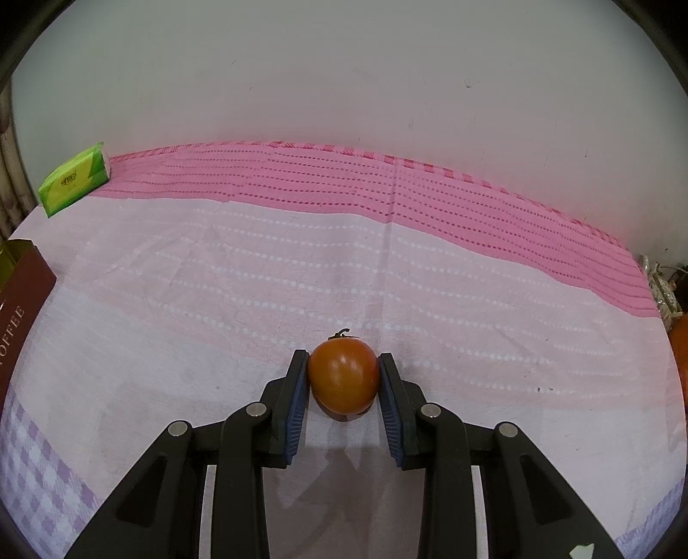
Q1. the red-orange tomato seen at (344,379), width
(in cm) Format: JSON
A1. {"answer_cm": 3.1}

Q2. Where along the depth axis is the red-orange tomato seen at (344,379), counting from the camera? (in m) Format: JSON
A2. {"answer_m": 0.097}

